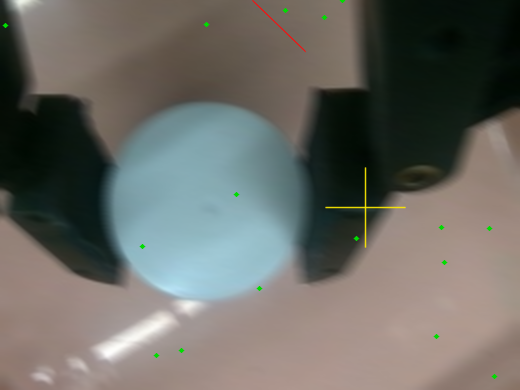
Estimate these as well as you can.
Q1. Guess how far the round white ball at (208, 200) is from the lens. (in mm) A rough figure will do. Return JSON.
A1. {"estimate_mm": 81}

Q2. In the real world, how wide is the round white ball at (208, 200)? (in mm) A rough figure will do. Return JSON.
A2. {"estimate_mm": 39}

